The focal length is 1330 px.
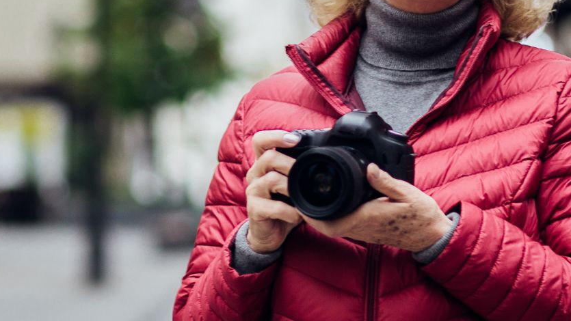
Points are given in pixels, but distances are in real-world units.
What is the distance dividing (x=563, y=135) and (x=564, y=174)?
2.3 inches

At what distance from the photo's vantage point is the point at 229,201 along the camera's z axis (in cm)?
214

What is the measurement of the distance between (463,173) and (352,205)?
28cm

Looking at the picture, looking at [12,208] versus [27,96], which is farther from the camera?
[27,96]

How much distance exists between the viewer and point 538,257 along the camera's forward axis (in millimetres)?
1856

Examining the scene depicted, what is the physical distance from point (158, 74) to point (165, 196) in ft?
9.55

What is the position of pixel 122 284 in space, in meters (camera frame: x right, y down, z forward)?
(-2.12, 1.61, 17.29)

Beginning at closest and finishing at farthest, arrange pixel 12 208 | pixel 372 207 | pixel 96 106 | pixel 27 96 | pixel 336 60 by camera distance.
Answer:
pixel 372 207
pixel 336 60
pixel 96 106
pixel 12 208
pixel 27 96

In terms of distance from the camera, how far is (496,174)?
1.94m

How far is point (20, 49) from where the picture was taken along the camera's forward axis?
151 feet

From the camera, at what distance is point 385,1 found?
2.09 metres

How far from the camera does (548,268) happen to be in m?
1.85

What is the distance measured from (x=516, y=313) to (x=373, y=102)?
0.43 m

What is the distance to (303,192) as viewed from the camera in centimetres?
178

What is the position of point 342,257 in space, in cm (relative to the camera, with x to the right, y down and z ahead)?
(8, 14, 194)

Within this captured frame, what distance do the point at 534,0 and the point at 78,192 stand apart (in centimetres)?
3584

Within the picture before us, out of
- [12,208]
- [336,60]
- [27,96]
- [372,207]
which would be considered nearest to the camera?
[372,207]

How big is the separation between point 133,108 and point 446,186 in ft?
92.7

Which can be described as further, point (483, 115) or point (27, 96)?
point (27, 96)

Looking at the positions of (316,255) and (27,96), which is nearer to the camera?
(316,255)

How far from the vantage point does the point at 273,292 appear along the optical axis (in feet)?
6.60

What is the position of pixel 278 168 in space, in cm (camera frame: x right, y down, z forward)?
(-1, 1, 182)

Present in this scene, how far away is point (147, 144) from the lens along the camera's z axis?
30.9 metres
